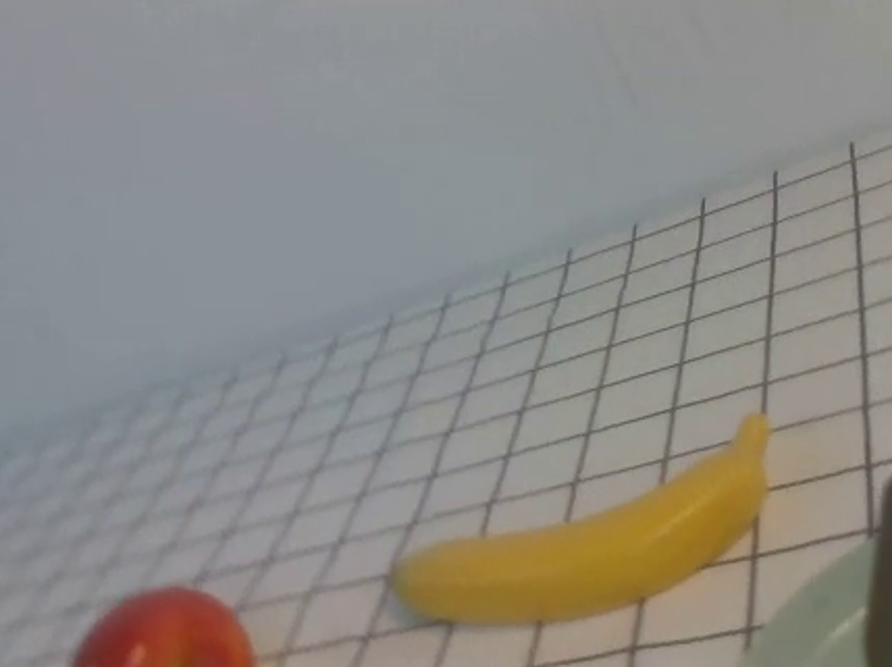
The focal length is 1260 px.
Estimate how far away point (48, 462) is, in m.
1.021
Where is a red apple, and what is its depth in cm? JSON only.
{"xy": [163, 665], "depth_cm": 54.3}
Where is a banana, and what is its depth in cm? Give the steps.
Pixel: (593, 566)
Opposite edges: (429, 616), (764, 479)
Span in the image = √((764 − 429)² + (616 − 479)²) = 362 px
Real span ≈ 16.4 cm
Depth = focal length × real span / span in the image = 1260 × 16.4 / 362 = 57.1 cm
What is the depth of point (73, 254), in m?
0.957
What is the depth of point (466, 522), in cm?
65.8
